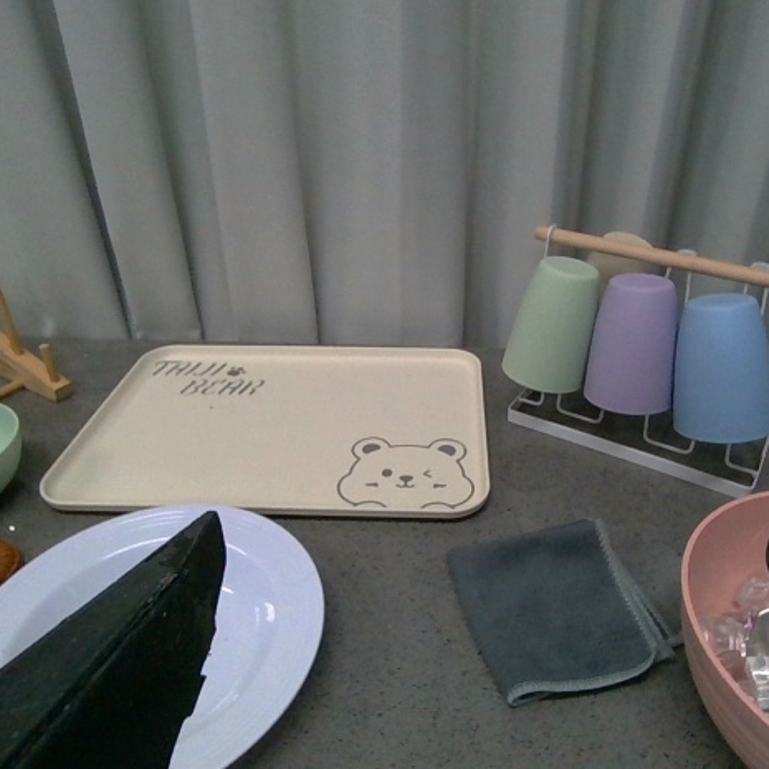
> How far forward of the tool tip is the grey cloth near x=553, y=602, along the tool axis?
9.5 inches.
> What is the two-direction offset between the gripper axis and the grey cloth?
Shift 3.0 inches right and 11.5 inches down.
